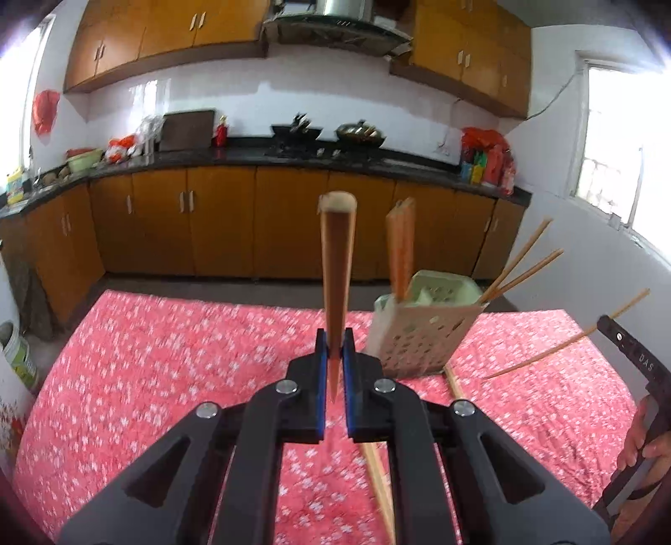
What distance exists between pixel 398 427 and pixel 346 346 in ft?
0.16

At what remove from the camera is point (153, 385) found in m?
0.25

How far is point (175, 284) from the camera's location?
4.581 ft

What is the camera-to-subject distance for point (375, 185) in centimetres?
132.5

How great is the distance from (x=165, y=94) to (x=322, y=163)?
55.02 inches

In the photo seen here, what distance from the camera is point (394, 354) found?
0.31m

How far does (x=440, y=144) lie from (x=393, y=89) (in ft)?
1.91

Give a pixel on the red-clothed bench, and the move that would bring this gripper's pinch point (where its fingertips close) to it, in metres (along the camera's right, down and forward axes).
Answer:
(168, 356), offset (-0.238, 0.085, 0.170)

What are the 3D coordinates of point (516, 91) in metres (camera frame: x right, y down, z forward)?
(1.396, -1.397, 1.215)

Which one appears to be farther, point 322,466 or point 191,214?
point 191,214

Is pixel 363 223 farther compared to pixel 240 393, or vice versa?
pixel 363 223

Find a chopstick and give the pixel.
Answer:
[338, 273]

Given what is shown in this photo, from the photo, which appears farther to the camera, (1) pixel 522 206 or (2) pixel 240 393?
(1) pixel 522 206

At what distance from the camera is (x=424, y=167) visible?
5.859ft

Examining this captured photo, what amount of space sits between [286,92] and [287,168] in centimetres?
75.3

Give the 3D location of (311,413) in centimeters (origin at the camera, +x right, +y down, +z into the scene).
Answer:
(-0.7, 4.2, 7.0)

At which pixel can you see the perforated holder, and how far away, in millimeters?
[420,336], 293 millimeters

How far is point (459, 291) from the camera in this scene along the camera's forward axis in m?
0.32

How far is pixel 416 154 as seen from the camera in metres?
1.79

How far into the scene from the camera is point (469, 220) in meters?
1.53
